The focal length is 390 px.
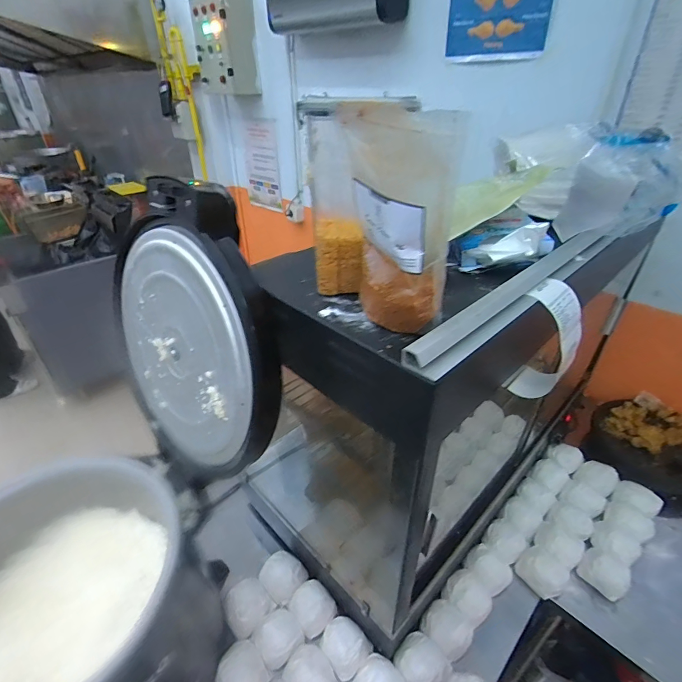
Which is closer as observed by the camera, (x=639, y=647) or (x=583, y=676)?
(x=639, y=647)

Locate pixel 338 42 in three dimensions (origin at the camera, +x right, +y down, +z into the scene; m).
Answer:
(-0.009, -1.097, 1.431)

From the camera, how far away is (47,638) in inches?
21.49

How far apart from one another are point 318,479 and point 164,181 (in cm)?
71.9

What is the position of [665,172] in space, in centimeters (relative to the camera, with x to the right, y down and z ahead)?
(42.0, -21.8, 50.3)

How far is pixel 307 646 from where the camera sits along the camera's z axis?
2.191 ft

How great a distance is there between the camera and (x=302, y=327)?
1.376 ft

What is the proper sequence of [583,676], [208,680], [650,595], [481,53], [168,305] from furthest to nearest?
[650,595] > [481,53] > [583,676] > [208,680] > [168,305]

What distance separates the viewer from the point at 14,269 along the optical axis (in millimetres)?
1873

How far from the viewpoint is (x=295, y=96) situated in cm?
164.0

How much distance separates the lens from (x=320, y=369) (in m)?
0.434

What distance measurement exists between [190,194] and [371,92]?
131.5cm

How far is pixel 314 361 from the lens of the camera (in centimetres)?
43.3

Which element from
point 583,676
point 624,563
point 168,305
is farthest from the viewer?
point 583,676

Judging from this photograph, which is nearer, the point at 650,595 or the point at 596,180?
the point at 596,180

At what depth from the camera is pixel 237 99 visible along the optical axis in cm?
183.1

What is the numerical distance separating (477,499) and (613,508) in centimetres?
30.0

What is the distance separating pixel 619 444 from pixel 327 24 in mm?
1535

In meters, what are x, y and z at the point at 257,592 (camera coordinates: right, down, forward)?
(-0.159, 0.483, 0.746)

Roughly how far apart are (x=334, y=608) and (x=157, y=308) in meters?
0.619

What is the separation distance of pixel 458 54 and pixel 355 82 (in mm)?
477

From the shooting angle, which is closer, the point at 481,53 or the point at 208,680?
the point at 208,680

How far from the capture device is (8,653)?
0.533 m
